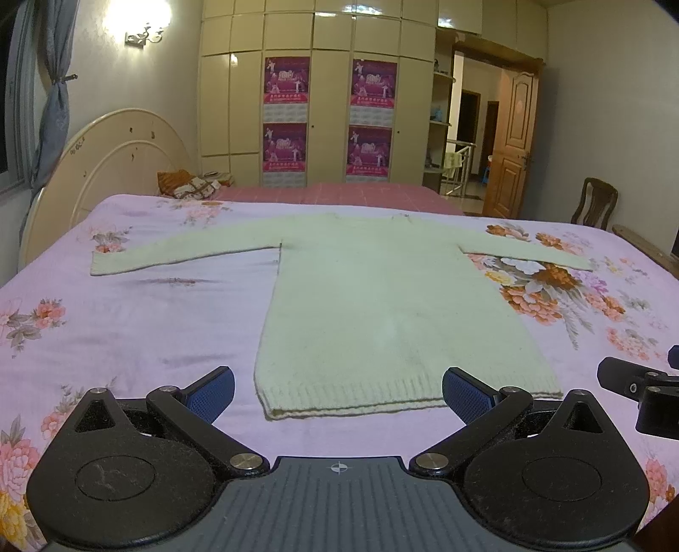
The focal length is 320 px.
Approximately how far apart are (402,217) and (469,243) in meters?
0.19

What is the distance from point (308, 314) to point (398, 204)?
1622 mm

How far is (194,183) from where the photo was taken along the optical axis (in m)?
1.94

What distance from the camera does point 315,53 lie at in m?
2.15

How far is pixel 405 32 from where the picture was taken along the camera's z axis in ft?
6.75

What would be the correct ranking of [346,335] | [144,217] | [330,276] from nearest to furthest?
[346,335] < [330,276] < [144,217]

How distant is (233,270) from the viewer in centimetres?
51.6

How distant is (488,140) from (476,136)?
1.080 ft

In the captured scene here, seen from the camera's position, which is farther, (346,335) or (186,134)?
(186,134)

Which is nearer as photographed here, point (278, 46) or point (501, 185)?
point (278, 46)

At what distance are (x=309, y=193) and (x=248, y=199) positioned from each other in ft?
1.36

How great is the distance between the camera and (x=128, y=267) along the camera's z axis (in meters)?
0.49

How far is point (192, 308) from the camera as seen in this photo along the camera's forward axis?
1.369ft

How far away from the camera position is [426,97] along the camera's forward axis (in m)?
2.44

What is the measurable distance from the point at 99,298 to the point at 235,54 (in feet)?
8.93

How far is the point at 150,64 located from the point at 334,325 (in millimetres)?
2167

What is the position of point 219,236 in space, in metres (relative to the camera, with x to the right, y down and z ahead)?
(-0.251, -0.124, 0.625)

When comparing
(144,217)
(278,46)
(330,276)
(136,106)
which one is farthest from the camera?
(278,46)

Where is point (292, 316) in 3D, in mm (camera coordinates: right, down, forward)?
(-63, 27, 418)

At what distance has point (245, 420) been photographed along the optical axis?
275 mm

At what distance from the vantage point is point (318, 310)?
1.426ft

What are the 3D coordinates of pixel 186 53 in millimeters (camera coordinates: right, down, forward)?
(-1231, -1951, 1791)

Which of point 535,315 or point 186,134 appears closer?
point 535,315
